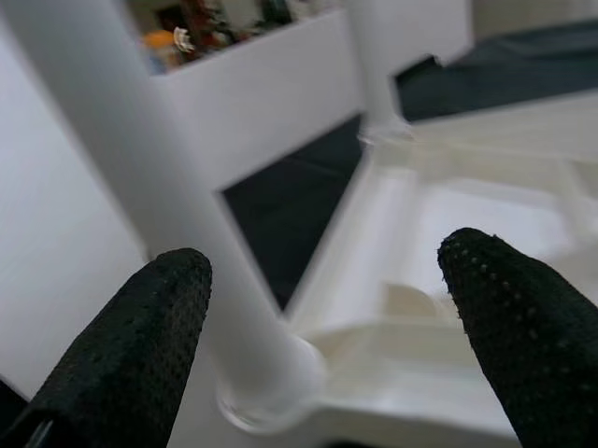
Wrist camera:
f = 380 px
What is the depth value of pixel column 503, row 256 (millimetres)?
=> 81
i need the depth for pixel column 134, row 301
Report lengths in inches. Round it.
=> 3
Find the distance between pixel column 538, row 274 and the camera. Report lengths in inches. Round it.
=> 3
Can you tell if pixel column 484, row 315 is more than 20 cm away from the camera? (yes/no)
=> no
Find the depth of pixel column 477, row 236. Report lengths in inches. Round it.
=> 4
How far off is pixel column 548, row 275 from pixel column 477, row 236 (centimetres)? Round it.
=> 2
